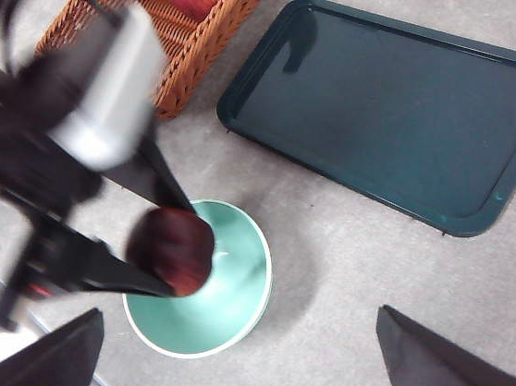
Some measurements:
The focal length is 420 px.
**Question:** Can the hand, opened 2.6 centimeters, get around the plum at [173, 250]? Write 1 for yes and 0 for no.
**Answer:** 0

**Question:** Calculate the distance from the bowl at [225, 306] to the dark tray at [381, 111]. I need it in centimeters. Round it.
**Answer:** approximately 22 centimeters

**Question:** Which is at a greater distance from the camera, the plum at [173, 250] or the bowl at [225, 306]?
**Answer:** the bowl

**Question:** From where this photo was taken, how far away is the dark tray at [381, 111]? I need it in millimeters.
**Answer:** approximately 366 millimeters

